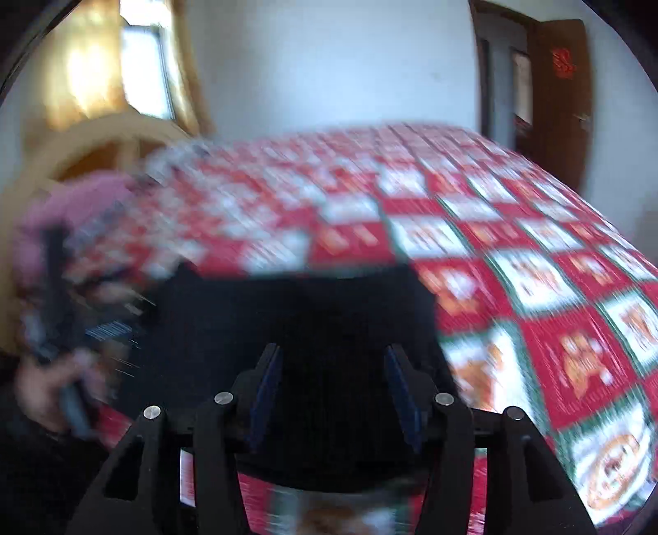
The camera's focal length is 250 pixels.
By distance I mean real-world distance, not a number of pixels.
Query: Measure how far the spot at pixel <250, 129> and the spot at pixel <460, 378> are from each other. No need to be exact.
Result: approximately 263 centimetres
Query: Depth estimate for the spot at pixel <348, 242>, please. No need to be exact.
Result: approximately 31 centimetres
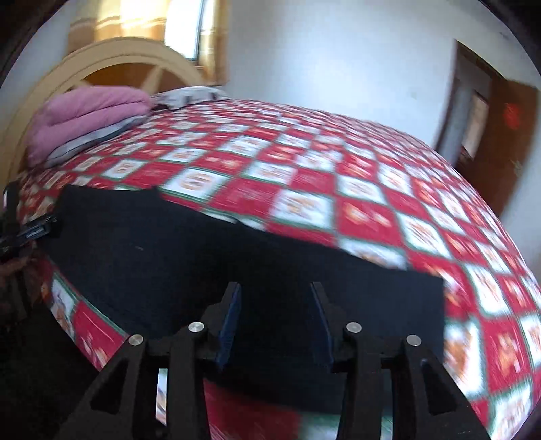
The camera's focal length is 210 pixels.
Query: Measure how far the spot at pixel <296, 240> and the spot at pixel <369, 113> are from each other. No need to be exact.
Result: approximately 235 centimetres
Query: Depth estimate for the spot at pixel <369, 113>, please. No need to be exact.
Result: approximately 184 centimetres
